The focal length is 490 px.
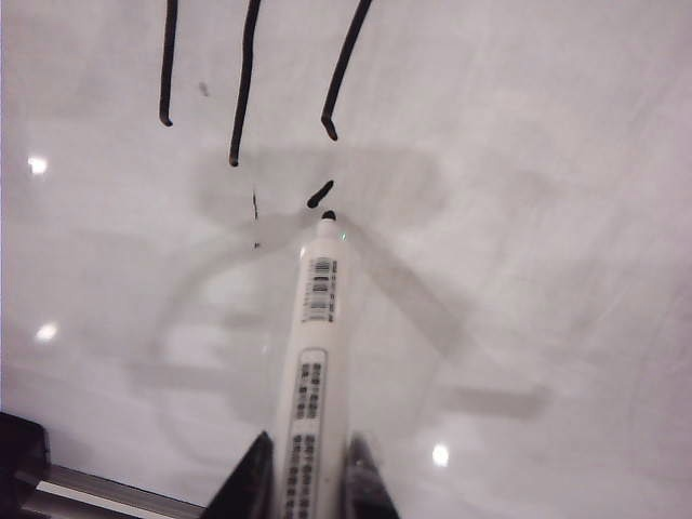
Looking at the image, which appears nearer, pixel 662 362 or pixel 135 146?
pixel 135 146

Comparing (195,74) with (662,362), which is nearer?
(195,74)

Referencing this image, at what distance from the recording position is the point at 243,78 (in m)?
0.145

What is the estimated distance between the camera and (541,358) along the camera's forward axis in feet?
0.637

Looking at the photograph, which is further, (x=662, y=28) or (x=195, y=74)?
(x=195, y=74)

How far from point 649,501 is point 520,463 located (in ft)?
0.230

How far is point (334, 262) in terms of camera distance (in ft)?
0.422

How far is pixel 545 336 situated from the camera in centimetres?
18.8

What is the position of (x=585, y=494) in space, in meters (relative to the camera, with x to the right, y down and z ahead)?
(0.116, 0.117, 0.245)

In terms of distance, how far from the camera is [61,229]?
0.185 metres

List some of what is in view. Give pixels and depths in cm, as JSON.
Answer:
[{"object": "marker", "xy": [313, 346], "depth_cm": 10.7}]

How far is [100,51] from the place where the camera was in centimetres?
14.5

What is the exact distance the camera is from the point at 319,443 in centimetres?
8.9

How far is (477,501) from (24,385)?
0.238 m

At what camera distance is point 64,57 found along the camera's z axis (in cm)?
14.7

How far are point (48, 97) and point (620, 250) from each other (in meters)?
0.190

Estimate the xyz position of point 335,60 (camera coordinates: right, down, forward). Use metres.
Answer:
(-0.005, -0.056, 0.139)
